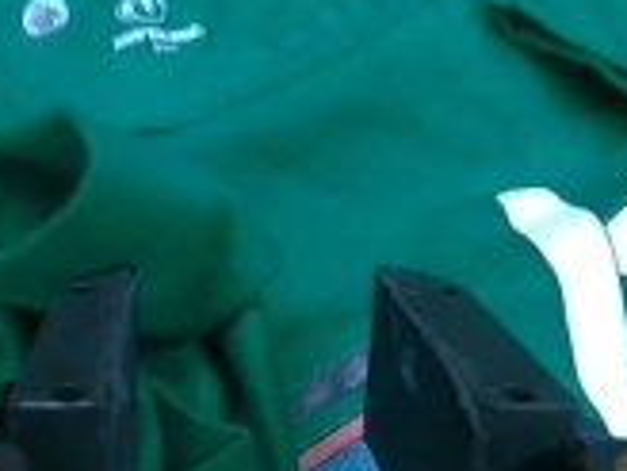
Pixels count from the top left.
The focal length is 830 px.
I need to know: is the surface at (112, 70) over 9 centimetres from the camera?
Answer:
Yes.
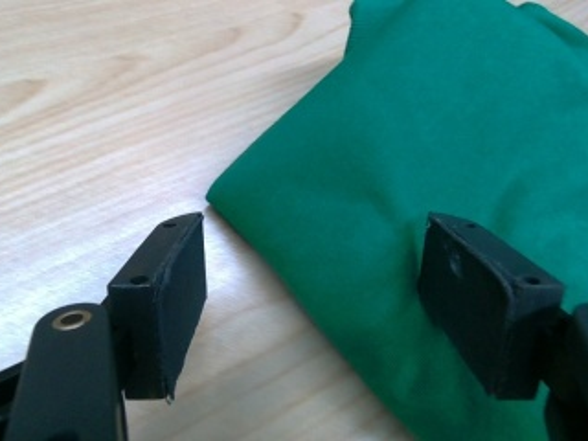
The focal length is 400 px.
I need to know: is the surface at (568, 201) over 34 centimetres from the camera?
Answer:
No.
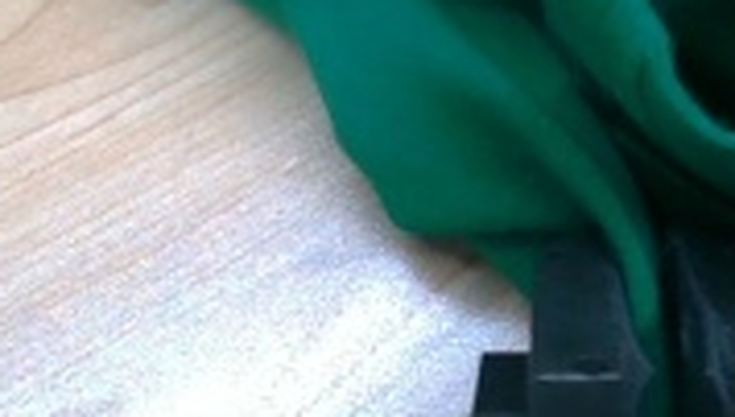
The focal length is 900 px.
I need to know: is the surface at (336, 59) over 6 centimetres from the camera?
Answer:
Yes.
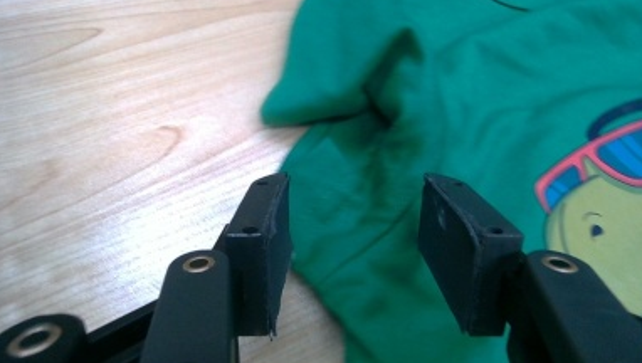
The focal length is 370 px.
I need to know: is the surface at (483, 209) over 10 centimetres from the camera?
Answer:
No.
